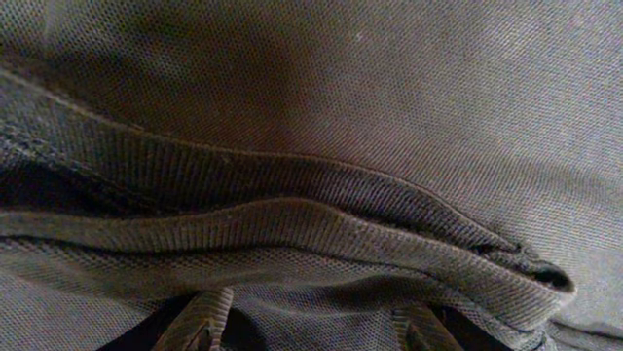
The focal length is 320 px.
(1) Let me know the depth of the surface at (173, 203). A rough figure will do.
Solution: From the viewpoint of this photo, the surface at (173, 203) is 8 cm away.
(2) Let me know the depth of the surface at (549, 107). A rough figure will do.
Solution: From the viewpoint of this photo, the surface at (549, 107) is 9 cm away.
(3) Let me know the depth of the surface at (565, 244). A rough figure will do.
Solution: From the viewpoint of this photo, the surface at (565, 244) is 10 cm away.
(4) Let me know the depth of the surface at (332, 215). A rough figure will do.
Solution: From the viewpoint of this photo, the surface at (332, 215) is 8 cm away.
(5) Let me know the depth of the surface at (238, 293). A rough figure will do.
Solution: From the viewpoint of this photo, the surface at (238, 293) is 9 cm away.
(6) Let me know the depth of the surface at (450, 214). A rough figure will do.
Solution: From the viewpoint of this photo, the surface at (450, 214) is 9 cm away.
